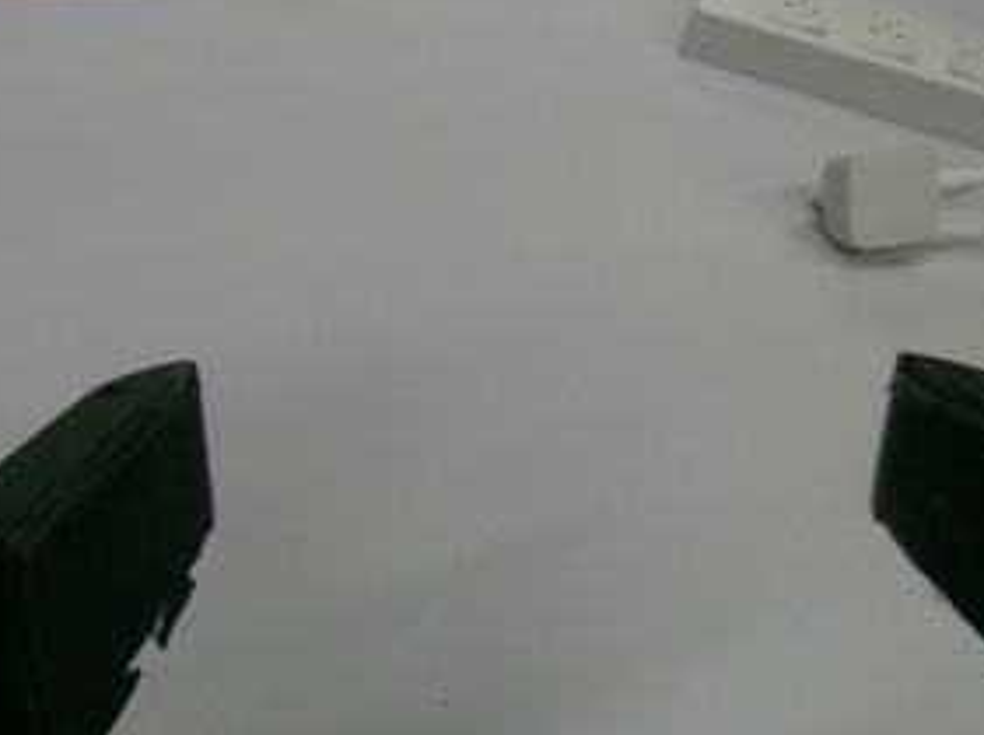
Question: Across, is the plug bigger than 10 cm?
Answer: no

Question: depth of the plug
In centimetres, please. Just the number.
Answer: 26.9

